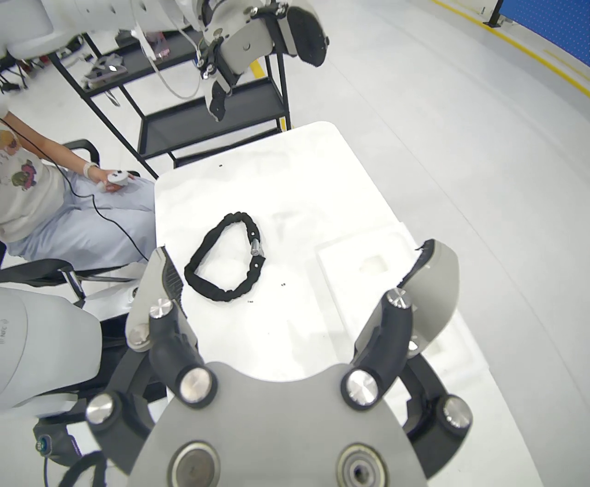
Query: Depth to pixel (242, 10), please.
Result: 217 mm
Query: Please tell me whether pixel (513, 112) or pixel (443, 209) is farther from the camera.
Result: pixel (513, 112)
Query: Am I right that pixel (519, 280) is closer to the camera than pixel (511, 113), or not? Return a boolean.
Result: true
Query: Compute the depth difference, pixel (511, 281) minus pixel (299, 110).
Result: -697 mm
